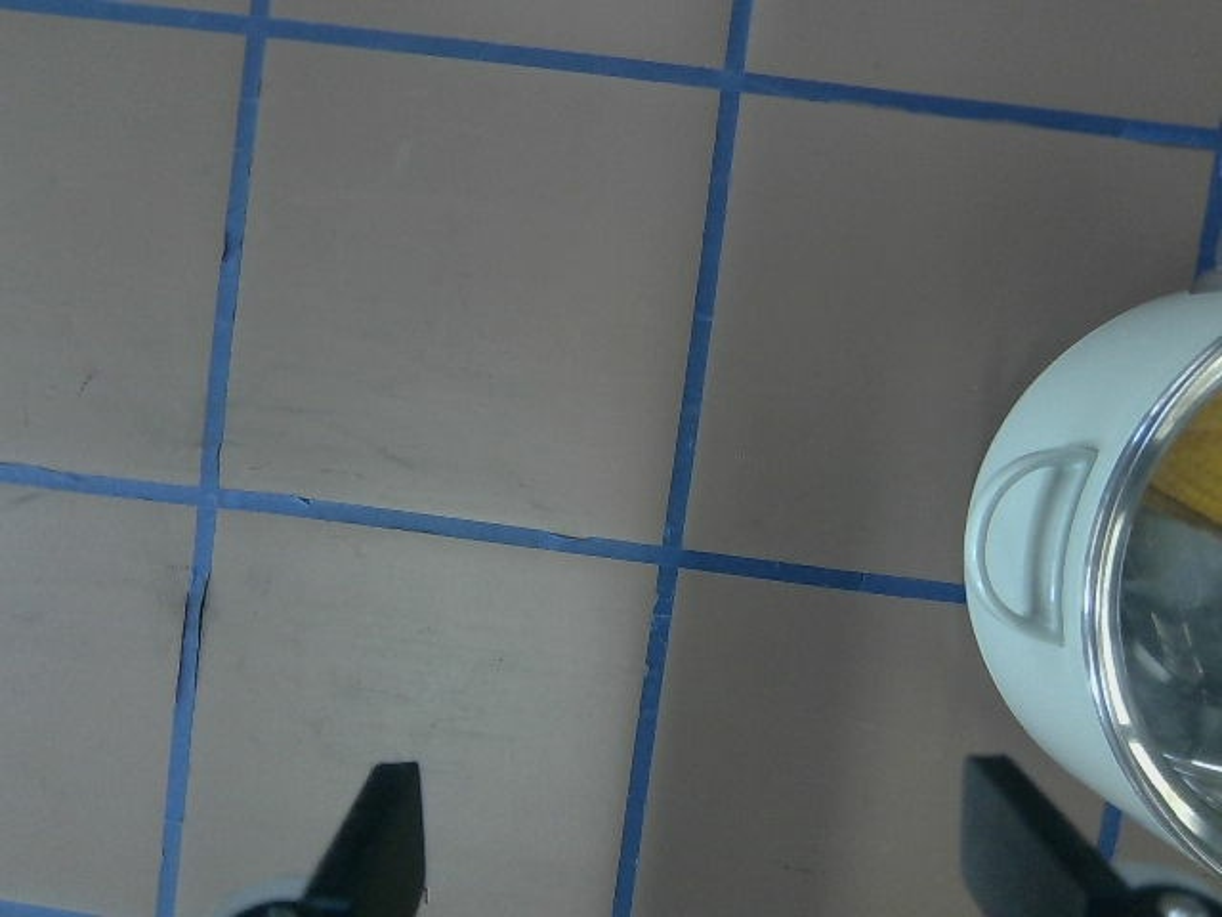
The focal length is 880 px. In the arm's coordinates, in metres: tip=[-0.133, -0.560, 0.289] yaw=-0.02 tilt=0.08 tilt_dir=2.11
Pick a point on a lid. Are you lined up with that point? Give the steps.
Lid: at (1152, 621)
Going straight down, the gripper lands at: (664, 551)
Gap right in the image ≈ 0.224 m
Gap up in the image ≈ -0.029 m
Image right, in the arm's axes = (cos(yaw), sin(yaw)) = (cos(-0.02), sin(-0.02)) = (1.000, -0.020)
Image up, in the arm's axes = (-sin(yaw), cos(yaw)) = (0.020, 1.000)
Move = gap right · image right + gap up · image up = 0.224 · (1.000, -0.020) + (-0.029) · (0.020, 1.000) = (0.223, -0.033) m
Target = tip + move = (-0.133, -0.560) + (0.223, -0.033) = (0.090, -0.593) m
Distance to move = √(0.223² + (-0.033)²) = 0.225 m
Lined up (within 0.02 m)? 0.225 ≥ 0.02, so no
